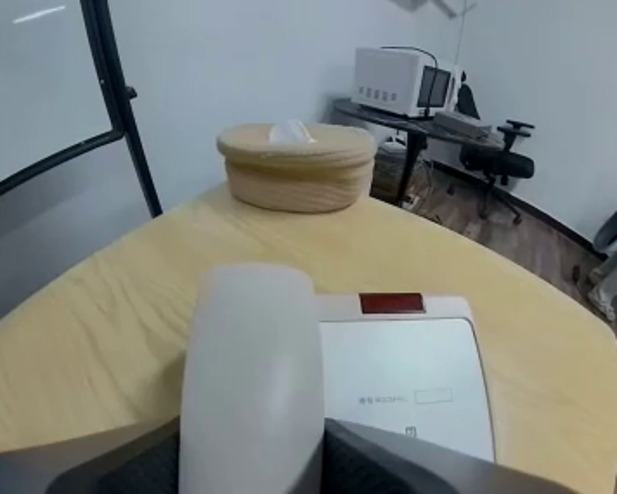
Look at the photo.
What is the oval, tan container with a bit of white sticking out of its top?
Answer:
A tissue box
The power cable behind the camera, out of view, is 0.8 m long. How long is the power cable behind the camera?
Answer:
0.8 m
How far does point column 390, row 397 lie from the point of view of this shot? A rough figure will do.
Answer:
Approx. 114 mm.
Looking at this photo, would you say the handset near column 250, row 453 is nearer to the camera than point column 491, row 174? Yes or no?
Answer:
Yes.
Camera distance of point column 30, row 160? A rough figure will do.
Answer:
Approx. 268 mm.
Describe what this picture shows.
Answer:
A robot gripper is over a light wooden table with a white device and an oval tan container on it, while a dark desk and a black office chair stand in the background.
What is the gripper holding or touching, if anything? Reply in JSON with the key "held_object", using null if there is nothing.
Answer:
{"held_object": "white telephone handset"}
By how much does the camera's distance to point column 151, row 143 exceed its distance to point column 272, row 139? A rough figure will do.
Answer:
Approx. 339 mm.
